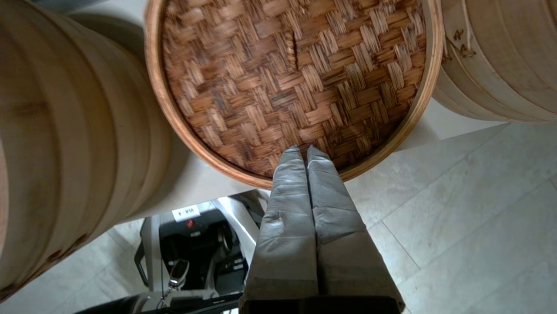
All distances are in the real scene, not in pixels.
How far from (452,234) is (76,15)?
1.439 metres

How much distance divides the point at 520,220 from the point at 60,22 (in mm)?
1605

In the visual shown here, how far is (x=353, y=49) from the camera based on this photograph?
10.26 inches

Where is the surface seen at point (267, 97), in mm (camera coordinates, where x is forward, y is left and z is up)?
(270, 10, 58)

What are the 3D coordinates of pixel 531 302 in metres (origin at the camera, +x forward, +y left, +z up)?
(1.280, -1.161, -0.659)

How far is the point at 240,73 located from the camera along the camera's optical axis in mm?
267

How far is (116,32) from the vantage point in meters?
0.352

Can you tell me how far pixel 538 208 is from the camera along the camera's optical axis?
3.884 ft

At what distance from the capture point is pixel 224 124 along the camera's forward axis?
0.282 m

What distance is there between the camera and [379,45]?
26.1 cm

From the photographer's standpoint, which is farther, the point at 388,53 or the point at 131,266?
the point at 131,266

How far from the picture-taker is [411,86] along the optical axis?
275 mm

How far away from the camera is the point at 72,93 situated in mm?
214

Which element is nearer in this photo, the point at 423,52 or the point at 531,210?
the point at 423,52

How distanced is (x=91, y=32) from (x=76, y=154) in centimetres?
15.4

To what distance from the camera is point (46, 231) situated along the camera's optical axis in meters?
0.193

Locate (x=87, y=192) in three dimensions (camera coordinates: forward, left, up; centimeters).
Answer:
(22.3, 15.1, -2.7)

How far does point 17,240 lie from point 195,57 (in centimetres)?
19.4

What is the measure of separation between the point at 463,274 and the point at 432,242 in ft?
0.717

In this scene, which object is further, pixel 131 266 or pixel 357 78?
pixel 131 266

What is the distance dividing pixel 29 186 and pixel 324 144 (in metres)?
0.228
